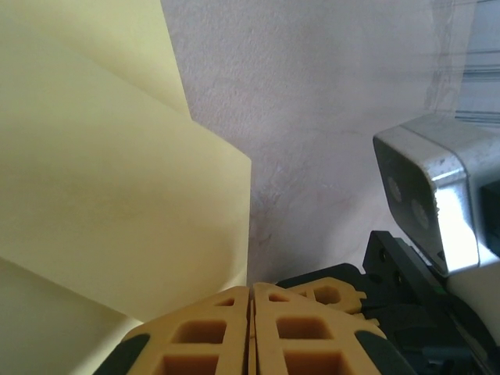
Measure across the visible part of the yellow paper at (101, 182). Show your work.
Physical span ~ 5.0 cm
Edges: (48, 278), (150, 97)
Span in the image = sqrt((150 - 48)**2 + (278 - 97)**2) = 208 px
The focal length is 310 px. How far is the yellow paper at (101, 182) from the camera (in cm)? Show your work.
Distance = focal length * physical span / span in the image = 310 * 5.0 / 208 = 7.5 cm
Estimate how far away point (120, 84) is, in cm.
7.5
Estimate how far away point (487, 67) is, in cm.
47.6
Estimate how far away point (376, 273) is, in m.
0.135
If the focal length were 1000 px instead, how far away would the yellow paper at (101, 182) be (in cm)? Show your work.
Distance = focal length * physical span / span in the image = 1000 * 5.0 / 208 = 24.0 cm
